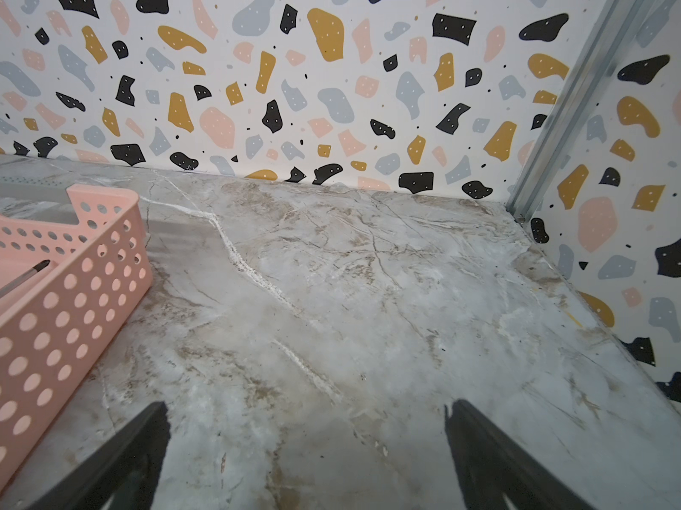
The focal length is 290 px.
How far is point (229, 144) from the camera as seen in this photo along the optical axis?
0.453 m

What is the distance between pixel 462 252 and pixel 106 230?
35.0 cm

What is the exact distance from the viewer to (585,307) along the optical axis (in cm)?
31.1

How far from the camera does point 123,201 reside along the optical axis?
0.694ft

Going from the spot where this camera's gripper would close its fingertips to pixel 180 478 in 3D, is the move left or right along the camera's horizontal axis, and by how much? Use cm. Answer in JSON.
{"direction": "left", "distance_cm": 7.9}

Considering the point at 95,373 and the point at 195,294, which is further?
the point at 195,294

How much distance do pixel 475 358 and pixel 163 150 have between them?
520 mm

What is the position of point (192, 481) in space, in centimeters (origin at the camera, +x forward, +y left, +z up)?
(15.4, 8.4, -11.9)

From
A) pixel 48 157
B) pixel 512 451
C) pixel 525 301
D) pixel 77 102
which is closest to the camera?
pixel 512 451

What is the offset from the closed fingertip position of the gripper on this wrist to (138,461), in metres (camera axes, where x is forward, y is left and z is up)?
(-0.022, 0.043, -0.003)

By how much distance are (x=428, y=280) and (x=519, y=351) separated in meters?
0.093

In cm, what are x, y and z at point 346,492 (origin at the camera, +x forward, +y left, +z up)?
(16.4, -0.2, -12.5)

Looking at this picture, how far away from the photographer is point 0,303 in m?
0.212

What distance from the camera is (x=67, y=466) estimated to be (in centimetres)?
14.7

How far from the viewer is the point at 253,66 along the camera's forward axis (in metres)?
0.393

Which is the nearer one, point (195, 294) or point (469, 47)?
point (195, 294)

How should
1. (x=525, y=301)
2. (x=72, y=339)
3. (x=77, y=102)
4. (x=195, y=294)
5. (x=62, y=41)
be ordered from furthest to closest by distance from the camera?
(x=77, y=102)
(x=62, y=41)
(x=525, y=301)
(x=195, y=294)
(x=72, y=339)

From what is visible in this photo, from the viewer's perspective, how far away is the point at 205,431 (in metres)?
0.173

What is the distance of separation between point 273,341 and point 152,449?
15.0 cm

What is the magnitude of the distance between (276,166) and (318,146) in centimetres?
7.9

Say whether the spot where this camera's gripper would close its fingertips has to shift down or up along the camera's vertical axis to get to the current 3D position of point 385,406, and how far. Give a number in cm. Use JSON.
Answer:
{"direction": "down", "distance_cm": 4.9}

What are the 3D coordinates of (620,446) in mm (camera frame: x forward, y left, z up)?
(211, -182, -118)

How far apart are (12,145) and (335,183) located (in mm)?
571

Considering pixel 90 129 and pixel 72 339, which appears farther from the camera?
pixel 90 129

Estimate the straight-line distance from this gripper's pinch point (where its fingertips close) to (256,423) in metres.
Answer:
0.110

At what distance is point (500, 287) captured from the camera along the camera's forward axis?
0.316 m

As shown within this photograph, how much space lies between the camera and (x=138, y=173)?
16.13 inches
